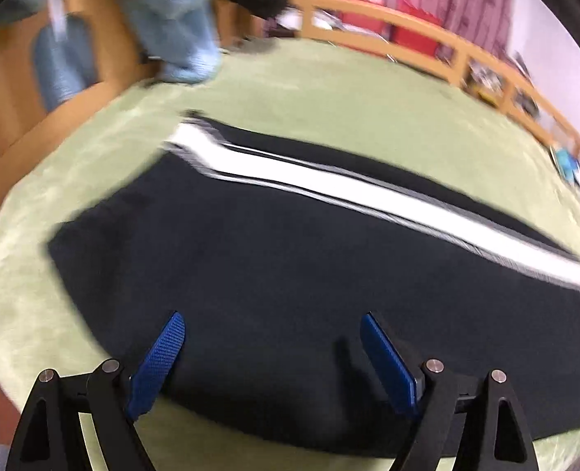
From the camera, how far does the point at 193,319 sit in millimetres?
134

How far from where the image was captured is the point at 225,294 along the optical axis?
0.486 feet

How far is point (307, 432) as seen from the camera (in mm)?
102

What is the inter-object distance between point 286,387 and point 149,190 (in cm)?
18.2

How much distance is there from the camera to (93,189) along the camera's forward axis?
0.200 meters

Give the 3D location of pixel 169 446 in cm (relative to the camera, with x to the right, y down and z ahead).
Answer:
(-6.2, 11.2, 8.7)

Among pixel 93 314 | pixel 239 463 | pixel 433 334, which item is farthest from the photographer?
pixel 433 334

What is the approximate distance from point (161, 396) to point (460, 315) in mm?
208

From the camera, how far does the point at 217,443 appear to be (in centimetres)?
9.4

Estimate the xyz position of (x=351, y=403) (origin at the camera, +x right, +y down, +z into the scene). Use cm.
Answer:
(3.5, 9.0, 11.2)

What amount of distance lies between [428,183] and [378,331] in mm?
202

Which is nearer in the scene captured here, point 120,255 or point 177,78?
point 120,255

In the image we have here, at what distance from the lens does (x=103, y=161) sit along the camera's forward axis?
232 millimetres

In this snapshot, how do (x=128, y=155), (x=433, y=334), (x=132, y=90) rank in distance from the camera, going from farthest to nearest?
(x=132, y=90) → (x=128, y=155) → (x=433, y=334)

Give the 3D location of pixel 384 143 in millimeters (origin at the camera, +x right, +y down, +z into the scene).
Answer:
(134, -129, 321)

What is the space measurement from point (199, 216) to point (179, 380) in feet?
0.389

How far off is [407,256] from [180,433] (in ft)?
0.646

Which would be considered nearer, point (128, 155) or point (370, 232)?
point (370, 232)

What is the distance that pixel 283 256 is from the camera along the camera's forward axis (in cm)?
17.2

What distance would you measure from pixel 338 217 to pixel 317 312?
0.274ft

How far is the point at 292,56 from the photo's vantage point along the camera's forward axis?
66.6 cm

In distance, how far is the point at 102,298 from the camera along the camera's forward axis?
0.128m

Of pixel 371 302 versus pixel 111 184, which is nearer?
pixel 371 302
